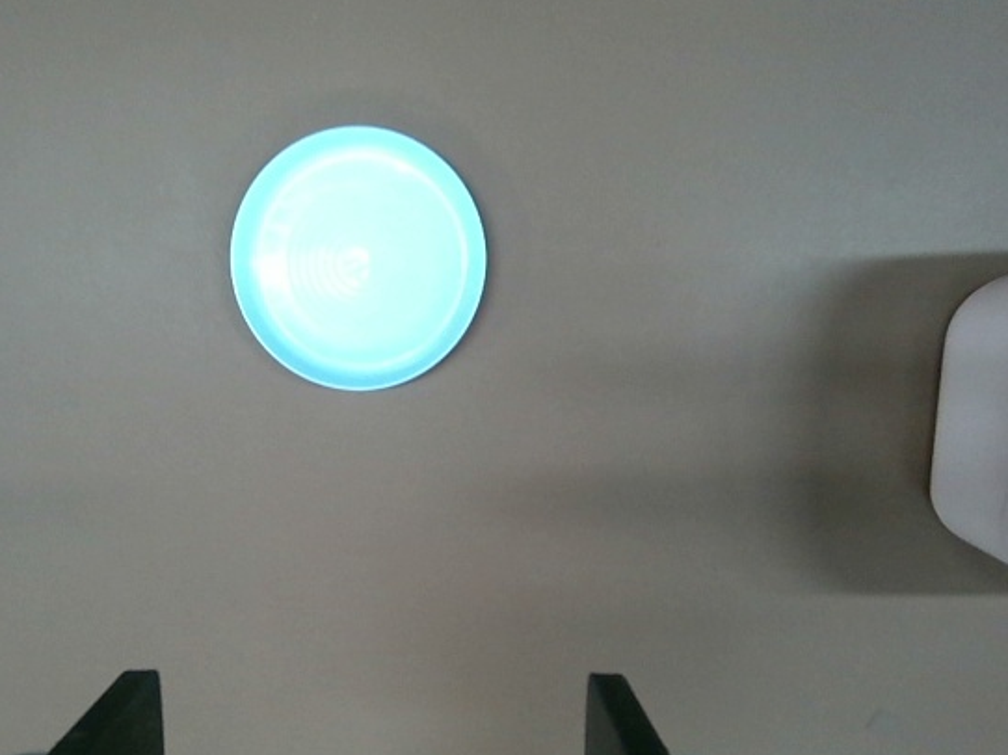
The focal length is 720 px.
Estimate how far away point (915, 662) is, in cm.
56.9
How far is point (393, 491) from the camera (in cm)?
56.7
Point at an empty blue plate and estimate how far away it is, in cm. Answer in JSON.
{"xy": [358, 259], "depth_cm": 53.2}
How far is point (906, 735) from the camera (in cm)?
58.0
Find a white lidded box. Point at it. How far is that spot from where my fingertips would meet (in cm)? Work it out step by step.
Where the fingertips would meet: at (373, 713), depth ≈ 16.4 cm
White lidded box: at (975, 434), depth ≈ 47.7 cm
Ahead = object depth − fingertip depth = 47.7 − 16.4 = 31.3 cm
Right of the fingertips ≈ 38.2 cm
Down from the fingertips ≈ -6.7 cm
Straight-line distance = √(ahead² + right² + down²) = √(31.3² + 38.2² + (-6.7)²) = 49.8 cm
